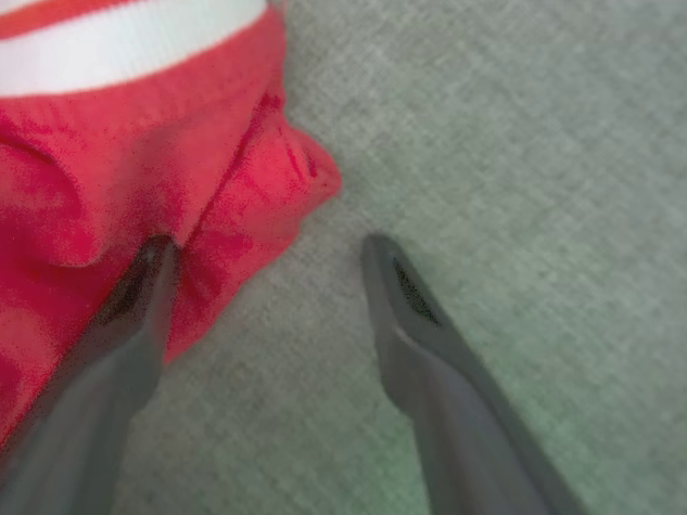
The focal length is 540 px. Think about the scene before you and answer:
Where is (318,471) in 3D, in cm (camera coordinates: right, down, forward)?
(-0.5, 3.8, 9.7)

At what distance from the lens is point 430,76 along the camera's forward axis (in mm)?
89

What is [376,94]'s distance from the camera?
8.9 cm

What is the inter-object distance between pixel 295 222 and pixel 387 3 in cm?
4.0

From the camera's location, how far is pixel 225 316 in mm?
92

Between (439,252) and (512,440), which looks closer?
(512,440)

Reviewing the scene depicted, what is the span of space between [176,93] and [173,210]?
0.071 feet

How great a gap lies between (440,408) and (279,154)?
46 millimetres

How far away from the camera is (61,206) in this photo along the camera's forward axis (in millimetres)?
85

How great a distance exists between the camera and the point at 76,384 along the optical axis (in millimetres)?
69

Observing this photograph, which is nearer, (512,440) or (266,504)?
(512,440)

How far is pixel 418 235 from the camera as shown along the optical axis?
0.304 ft

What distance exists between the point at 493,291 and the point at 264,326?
4.0 centimetres

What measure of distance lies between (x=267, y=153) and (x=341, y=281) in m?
0.025

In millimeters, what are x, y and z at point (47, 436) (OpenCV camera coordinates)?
(-37, 23, 63)

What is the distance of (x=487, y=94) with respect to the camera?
0.298 feet

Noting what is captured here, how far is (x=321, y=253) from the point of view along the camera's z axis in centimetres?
9.1

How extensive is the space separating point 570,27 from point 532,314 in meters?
0.049

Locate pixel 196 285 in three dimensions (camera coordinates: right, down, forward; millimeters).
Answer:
(-26, 5, 92)

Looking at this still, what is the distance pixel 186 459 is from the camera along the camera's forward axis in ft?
0.312
